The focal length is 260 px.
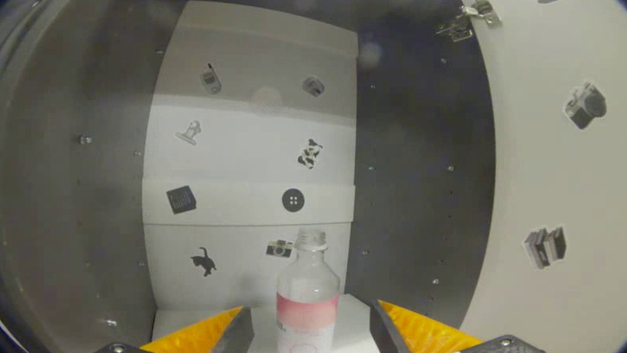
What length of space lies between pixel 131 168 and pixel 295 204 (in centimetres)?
26.1

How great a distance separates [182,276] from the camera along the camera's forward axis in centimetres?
34.0

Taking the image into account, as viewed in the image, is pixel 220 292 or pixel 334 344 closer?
pixel 334 344

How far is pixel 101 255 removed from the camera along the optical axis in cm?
14.6

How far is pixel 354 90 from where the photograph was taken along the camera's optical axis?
0.47 m

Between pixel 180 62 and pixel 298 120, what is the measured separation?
0.768 feet

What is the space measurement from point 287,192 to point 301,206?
38 millimetres

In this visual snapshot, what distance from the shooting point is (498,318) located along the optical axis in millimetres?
177

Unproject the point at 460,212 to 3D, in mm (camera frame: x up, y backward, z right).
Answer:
(-47, -262, 173)

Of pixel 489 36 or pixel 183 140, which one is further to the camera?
pixel 183 140

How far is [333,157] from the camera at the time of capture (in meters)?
0.45

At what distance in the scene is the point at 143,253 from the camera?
295 millimetres

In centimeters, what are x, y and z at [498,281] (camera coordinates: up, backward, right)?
(-12.4, -19.4, 19.5)

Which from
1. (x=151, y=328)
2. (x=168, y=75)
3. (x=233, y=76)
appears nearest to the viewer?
(x=151, y=328)

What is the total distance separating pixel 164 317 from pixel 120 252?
20.0 cm

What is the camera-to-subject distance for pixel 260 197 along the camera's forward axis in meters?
0.40

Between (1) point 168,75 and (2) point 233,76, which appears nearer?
(1) point 168,75

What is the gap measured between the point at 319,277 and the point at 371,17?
48.6 cm

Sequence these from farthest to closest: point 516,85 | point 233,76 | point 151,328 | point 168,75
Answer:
point 233,76 > point 168,75 > point 151,328 > point 516,85

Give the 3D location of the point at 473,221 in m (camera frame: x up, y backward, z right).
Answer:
(-0.057, -0.243, 0.180)

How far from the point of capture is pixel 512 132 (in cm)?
19.9

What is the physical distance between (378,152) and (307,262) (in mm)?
262

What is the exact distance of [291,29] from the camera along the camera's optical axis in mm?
419
